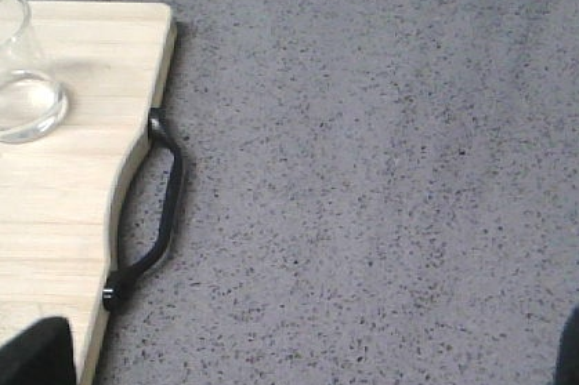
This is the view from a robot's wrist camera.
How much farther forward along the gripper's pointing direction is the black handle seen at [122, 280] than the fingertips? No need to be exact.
16 centimeters
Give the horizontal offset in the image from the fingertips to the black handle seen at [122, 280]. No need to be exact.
left 9 centimeters
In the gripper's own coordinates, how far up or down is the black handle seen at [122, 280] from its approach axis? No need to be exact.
down 8 centimeters
